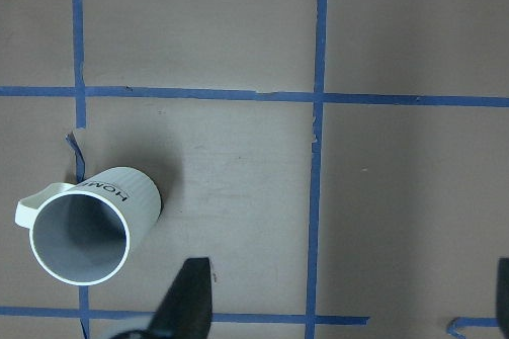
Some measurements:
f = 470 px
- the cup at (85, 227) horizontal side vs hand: Left
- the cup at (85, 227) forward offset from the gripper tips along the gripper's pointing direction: 11.4 inches
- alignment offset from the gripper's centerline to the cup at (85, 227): 9.5 inches to the left and 3.9 inches down
